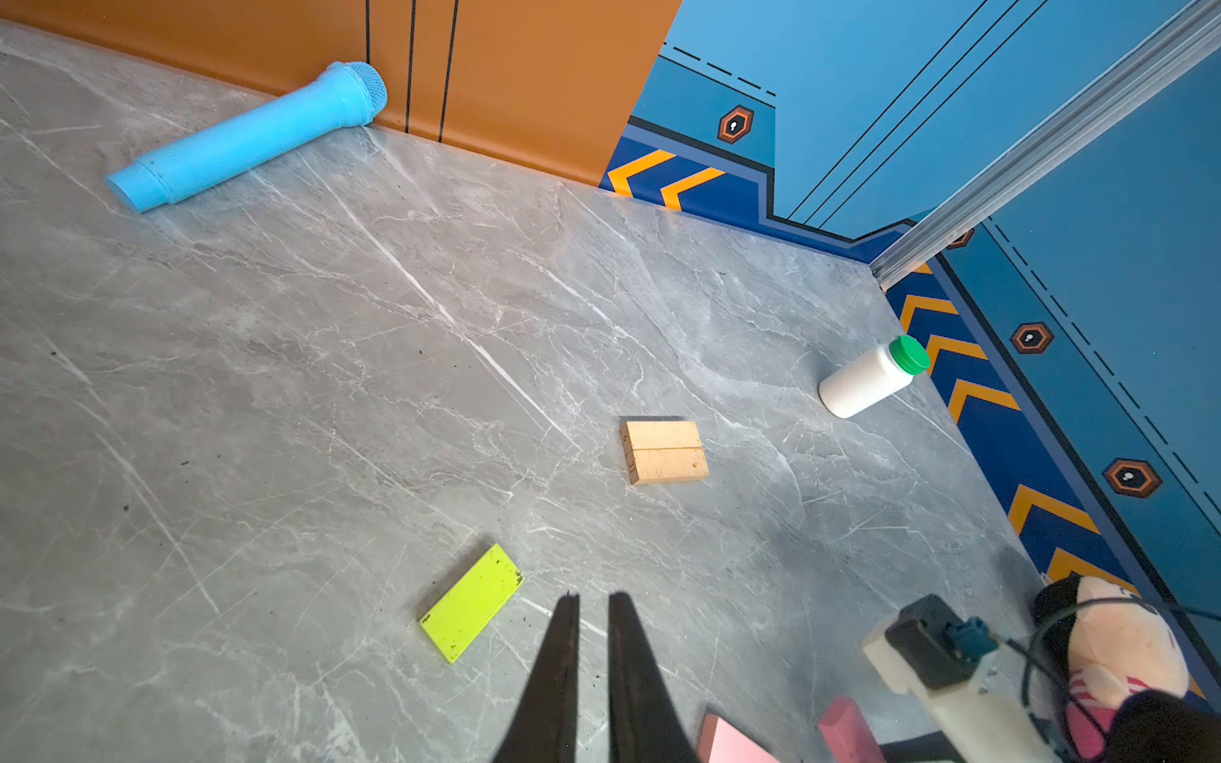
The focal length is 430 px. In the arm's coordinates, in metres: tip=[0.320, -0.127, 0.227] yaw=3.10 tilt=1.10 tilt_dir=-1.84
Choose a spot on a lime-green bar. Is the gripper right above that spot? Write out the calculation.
Lime-green bar: at (472, 601)
Where the gripper would land: (450, 658)
Offset right in the picture: about 0.009 m
Offset up in the picture: about 0.027 m
Picture right, in the arm's axes = (cos(yaw), sin(yaw)) = (cos(3.10), sin(3.10)) = (-0.999, 0.042)
Picture up, in the arm's axes = (-sin(yaw), cos(yaw)) = (-0.042, -0.999)
Move = offset right * picture right + offset up * picture up = 0.009 * (-0.999, 0.042) + 0.027 * (-0.042, -0.999) = (-0.010, -0.027) m
New position = tip + move = (0.320, -0.127) + (-0.010, -0.027) = (0.310, -0.154) m
Distance to move = sqrt((-0.010)^2 + (-0.027)^2) = 0.029 m
Lined up (within 0.02 m)? 0.029 >= 0.02, so no
